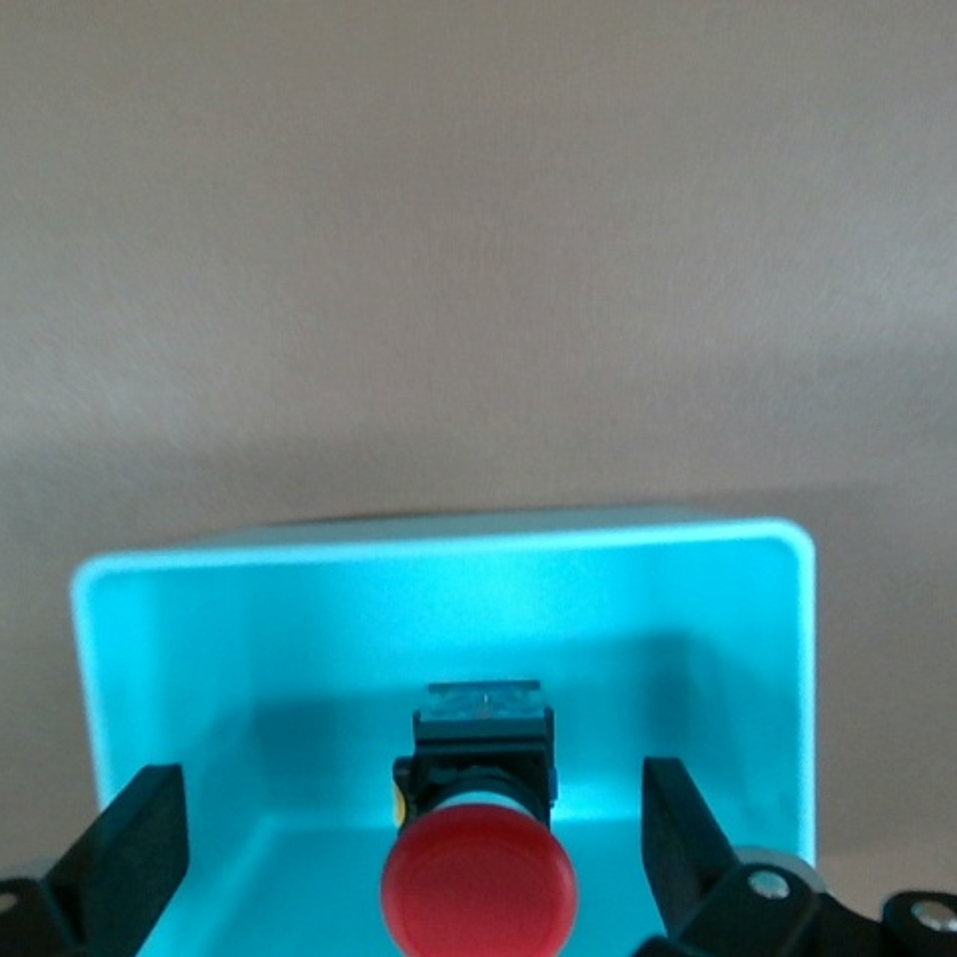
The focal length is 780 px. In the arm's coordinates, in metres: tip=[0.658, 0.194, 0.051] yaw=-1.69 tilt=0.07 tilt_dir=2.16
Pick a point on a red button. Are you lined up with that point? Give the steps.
Red button: at (481, 878)
Going straight down, the gripper lands at: (418, 779)
Error right in the picture ≈ 0.014 m
Error up in the picture ≈ -0.005 m
Picture right, in the arm's axes = (cos(yaw), sin(yaw)) = (cos(-1.69), sin(-1.69)) = (-0.119, -0.993)
Picture up, in the arm's axes = (-sin(yaw), cos(yaw)) = (0.993, -0.119)
Move = error right · picture right + error up · picture up = 0.014 · (-0.119, -0.993) + (-0.005) · (0.993, -0.119) = (-0.007, -0.013) m
Goal = tip + move = (0.658, 0.194) + (-0.007, -0.013) = (0.651, 0.181) m
Length of the move = √((-0.007)² + (-0.013)²) = 0.015 m
Lined up (within 0.02 m)? 0.015 < 0.02, so yes
